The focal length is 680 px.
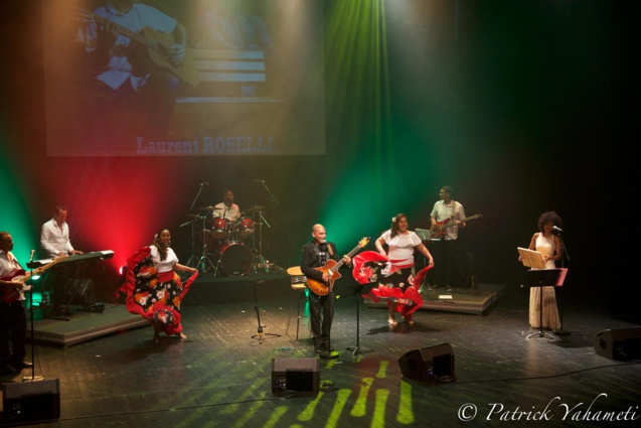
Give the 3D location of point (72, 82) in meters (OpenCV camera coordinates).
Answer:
(-4.31, -2.30, 11.79)

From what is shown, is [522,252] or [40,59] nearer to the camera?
[522,252]

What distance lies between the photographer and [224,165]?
13594 millimetres

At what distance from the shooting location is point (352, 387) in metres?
6.92

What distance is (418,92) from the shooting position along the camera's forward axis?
1402 centimetres

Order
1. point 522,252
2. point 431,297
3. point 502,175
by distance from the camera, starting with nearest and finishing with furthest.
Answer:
point 522,252 → point 431,297 → point 502,175

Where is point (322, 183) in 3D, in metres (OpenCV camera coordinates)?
(0.04, -0.63, 14.16)

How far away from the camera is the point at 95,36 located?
38.8 feet

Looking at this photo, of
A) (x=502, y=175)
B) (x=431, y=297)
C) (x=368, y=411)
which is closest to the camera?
(x=368, y=411)

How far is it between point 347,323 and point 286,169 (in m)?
4.75

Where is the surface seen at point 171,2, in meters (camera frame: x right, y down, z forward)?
(-2.68, -3.80, 12.17)

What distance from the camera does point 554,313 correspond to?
30.1ft

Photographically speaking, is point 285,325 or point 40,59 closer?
point 285,325

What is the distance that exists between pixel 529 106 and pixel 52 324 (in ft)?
31.1

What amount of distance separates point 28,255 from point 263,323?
5225 millimetres

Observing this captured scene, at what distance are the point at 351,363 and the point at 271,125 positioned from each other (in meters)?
6.18

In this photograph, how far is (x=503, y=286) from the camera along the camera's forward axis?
39.5 feet

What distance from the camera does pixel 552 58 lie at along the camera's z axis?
1300 centimetres

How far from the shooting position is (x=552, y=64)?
1302 cm

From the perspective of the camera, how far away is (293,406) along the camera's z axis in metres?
6.32

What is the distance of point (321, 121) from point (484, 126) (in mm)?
3360

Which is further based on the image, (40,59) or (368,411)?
(40,59)

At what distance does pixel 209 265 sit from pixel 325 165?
332 centimetres
